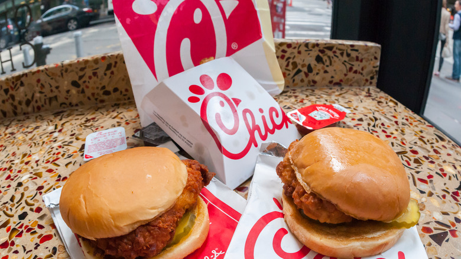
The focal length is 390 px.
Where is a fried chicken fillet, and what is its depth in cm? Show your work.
Location: (306, 198)
Edges: (277, 165), (337, 223)
Size in the image = sqrt((337 - 277)**2 + (223 - 165)**2) = 83 px
Physical size ~ 6.2 cm
Depth = focal length * physical size / size in the image = 390 * 6.2 / 83 = 29.1 cm
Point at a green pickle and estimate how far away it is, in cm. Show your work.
Location: (183, 227)
Edges: (168, 246), (192, 213)
Size in the image = sqrt((192 - 168)**2 + (246 - 213)**2) = 41 px
Physical size ~ 3.2 cm
Depth = focal length * physical size / size in the image = 390 * 3.2 / 41 = 30.4 cm
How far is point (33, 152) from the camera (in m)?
0.423
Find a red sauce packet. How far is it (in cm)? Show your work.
Location: (317, 116)
Edges: (288, 117), (350, 112)
Size in the image = sqrt((350 - 288)**2 + (117 - 112)**2) = 62 px
Physical size ~ 7.0 cm
Depth = focal length * physical size / size in the image = 390 * 7.0 / 62 = 44.0 cm
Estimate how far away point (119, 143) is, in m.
0.398
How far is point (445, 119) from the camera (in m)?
0.462
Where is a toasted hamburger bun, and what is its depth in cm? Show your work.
Location: (122, 196)
Edges: (61, 215), (184, 165)
Size in the image = sqrt((184 - 61)**2 + (215 - 165)**2) = 133 px
Physical size ~ 9.6 cm
Depth = focal length * physical size / size in the image = 390 * 9.6 / 133 = 28.2 cm
